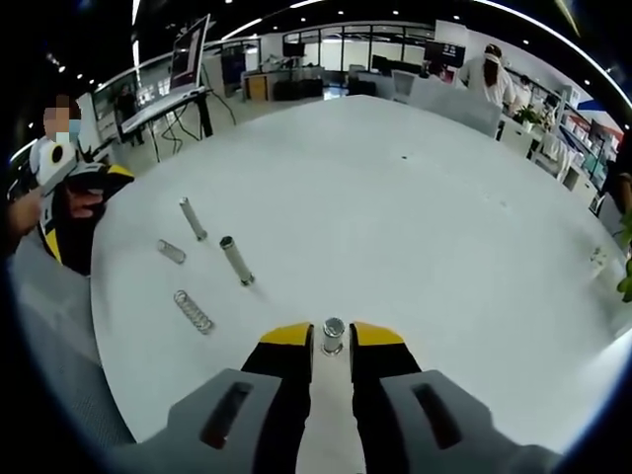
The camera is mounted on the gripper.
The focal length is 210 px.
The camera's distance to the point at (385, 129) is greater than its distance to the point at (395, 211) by 24 cm.
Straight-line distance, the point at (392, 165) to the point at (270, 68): 540 cm.
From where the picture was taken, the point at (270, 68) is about 380 cm away.
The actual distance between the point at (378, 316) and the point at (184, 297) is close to 19 cm.
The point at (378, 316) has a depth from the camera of 17 cm.
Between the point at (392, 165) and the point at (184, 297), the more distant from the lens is the point at (392, 165).
